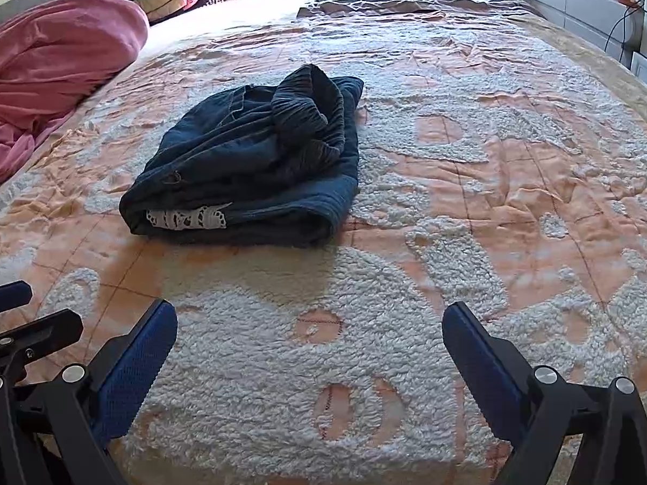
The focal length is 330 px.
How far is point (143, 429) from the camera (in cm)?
13.4
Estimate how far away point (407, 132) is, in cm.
30.4
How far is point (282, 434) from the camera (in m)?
0.128
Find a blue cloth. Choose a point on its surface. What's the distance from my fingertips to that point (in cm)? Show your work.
Where the fingertips would meet: pixel (313, 303), depth ≈ 12.9 cm
Blue cloth: pixel (257, 166), depth ≈ 22.7 cm
Ahead = object depth − fingertip depth = 22.7 − 12.9 = 9.8 cm
Right of the fingertips ≈ -3.8 cm
Down from the fingertips ≈ -6.8 cm
Total distance = √(ahead² + right² + down²) = √(9.8² + (-3.8)² + (-6.8)²) = 12.5 cm
